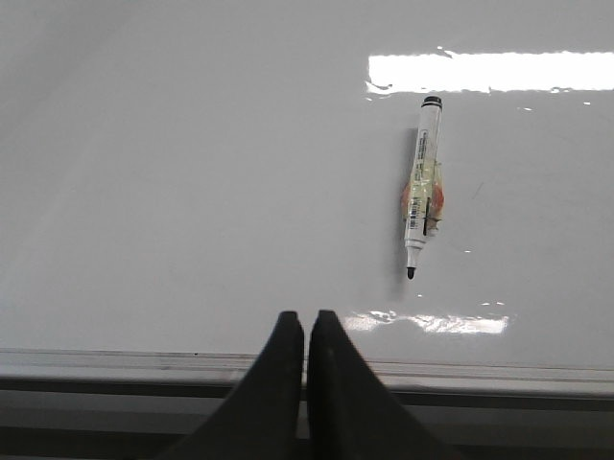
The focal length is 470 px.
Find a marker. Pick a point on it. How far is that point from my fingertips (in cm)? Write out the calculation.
Where the fingertips would meet: pixel (306, 345), depth ≈ 11.6 cm
Marker: pixel (425, 198), depth ≈ 33.5 cm
Forward = object depth - fingertip depth = 33.5 - 11.6 = 21.9 cm
Right of the fingertips ≈ 8.4 cm
Down from the fingertips ≈ -4.2 cm
Distance = sqrt(forward^2 + right^2 + down^2) = sqrt(21.9^2 + 8.4^2 + (-4.2)^2) = 23.8 cm
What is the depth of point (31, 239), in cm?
35.4
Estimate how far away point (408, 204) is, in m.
0.340
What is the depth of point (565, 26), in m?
0.400
